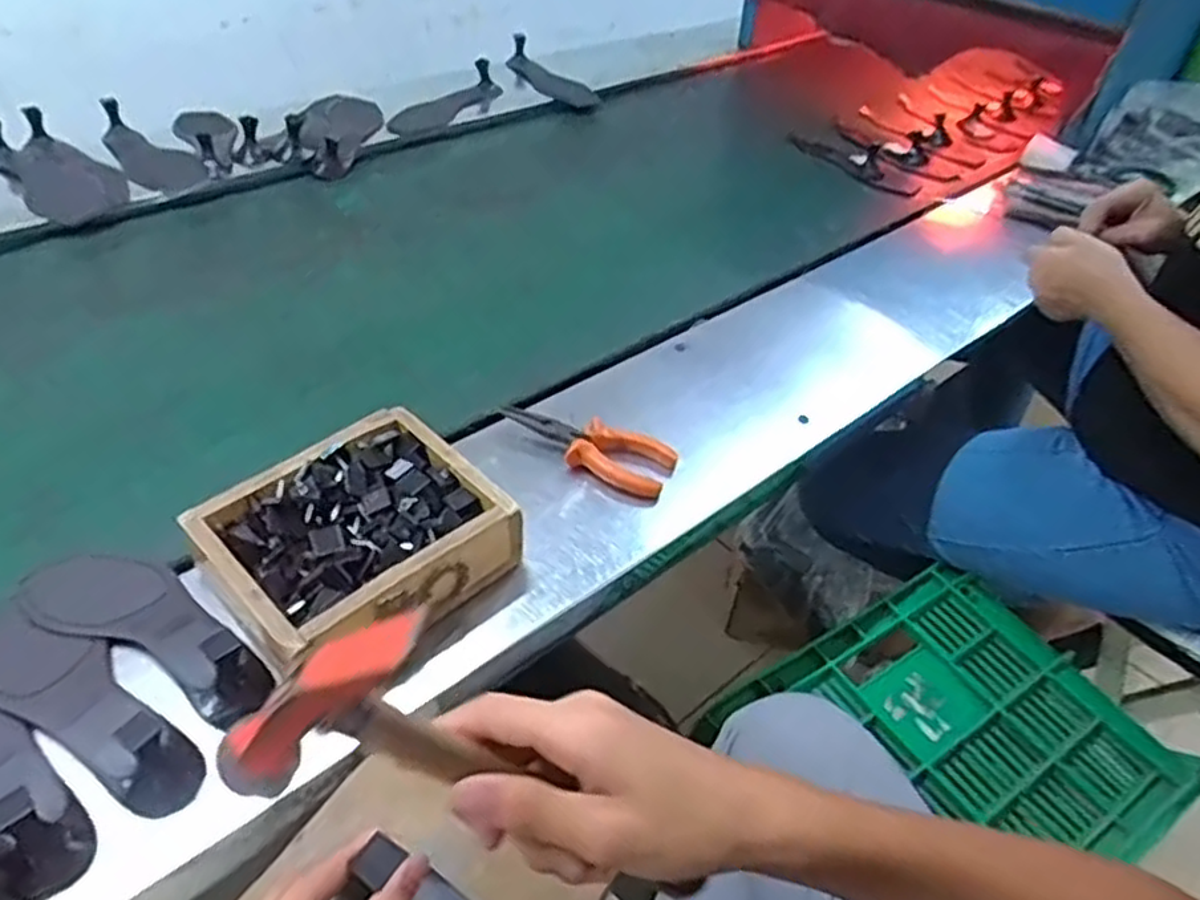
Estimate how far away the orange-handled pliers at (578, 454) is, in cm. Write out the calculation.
Edge pixels: (501, 408), (668, 474)
True size across the view ≈ 15.4 cm
Apparent size = √((668 - 501)² + (474 - 408)²) = 180 px
Focal length ≈ 820 px
Distance = focal length · true size / apparent size = 820 · 15.4 / 180 = 70.2 cm
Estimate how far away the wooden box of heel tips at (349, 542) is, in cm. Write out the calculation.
Edge pixels: (228, 612), (486, 475)
True size across the view ≈ 20.7 cm
Apparent size = √((486 - 228)² + (612 - 475)²) = 292 px
Distance = focal length · true size / apparent size = 820 · 20.7 / 292 = 58.1 cm
